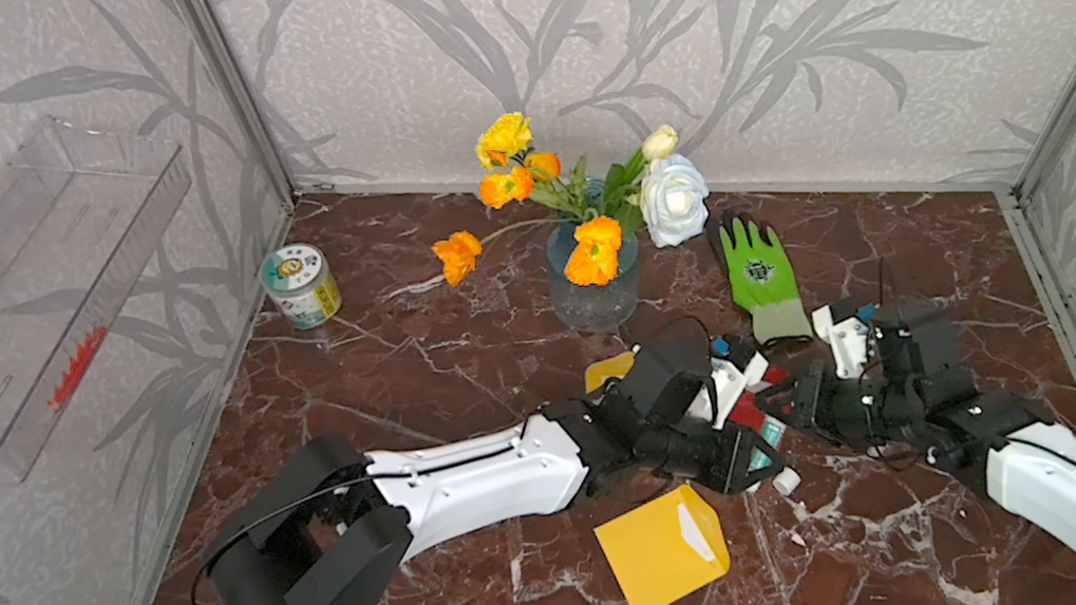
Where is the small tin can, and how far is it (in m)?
(300, 278), 1.019 m
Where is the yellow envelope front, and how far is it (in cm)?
(671, 548), 87.6 cm
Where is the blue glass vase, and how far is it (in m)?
(579, 308), 1.083 m
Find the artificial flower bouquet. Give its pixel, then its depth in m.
(660, 188), 0.745 m
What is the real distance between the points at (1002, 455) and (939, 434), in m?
0.055
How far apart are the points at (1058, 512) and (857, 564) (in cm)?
36.7
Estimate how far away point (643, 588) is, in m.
0.848
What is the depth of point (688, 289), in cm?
111.1
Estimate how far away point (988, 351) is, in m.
1.047
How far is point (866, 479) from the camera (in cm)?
93.1
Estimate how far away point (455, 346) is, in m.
1.049
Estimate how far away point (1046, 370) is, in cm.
103.2
